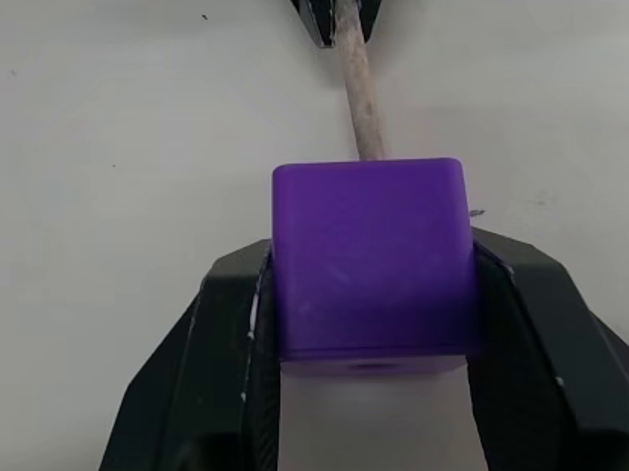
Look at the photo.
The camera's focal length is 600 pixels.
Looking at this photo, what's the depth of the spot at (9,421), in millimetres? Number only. 100
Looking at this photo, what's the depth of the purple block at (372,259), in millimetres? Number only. 81
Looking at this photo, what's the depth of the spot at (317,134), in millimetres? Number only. 113
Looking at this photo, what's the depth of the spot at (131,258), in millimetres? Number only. 108
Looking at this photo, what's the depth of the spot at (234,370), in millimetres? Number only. 64
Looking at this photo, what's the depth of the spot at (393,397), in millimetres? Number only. 96
